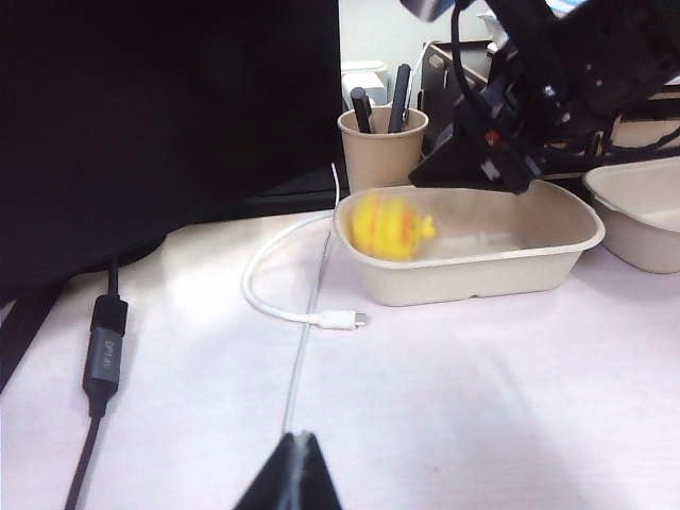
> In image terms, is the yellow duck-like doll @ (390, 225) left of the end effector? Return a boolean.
false
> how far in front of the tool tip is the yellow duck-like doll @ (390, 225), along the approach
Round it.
That'd be 27 cm.
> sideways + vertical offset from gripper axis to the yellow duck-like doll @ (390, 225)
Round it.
Shift 4 cm to the right and 8 cm down.
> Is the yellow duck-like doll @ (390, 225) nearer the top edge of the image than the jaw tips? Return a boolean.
True.
